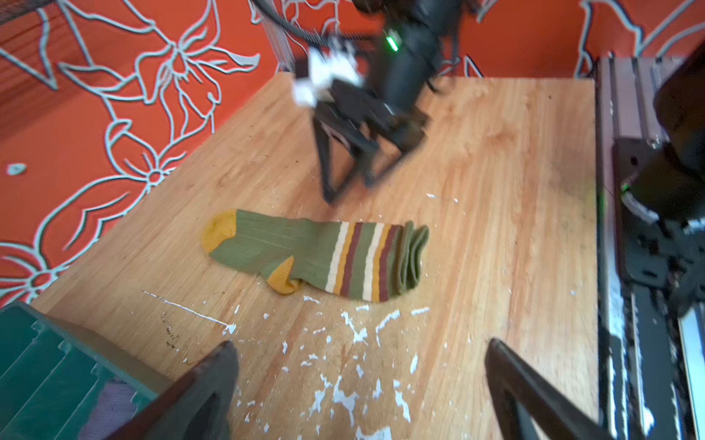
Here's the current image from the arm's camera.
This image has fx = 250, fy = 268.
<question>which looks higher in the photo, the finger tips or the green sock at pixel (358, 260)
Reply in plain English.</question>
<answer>The green sock at pixel (358, 260) is higher in the photo.</answer>
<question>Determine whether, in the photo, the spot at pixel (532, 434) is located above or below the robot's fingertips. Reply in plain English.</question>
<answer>The spot at pixel (532, 434) appears below the robot's fingertips in the photo.</answer>
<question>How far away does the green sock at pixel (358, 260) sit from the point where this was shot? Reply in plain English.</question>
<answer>The distance between the lens and the green sock is 30.8 centimetres.</answer>
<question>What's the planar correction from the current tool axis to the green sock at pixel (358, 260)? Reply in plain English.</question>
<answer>To center the green sock at pixel (358, 260) on the tool axis, the gripper moves 0.3 centimetres right and 10.0 centimetres down.</answer>
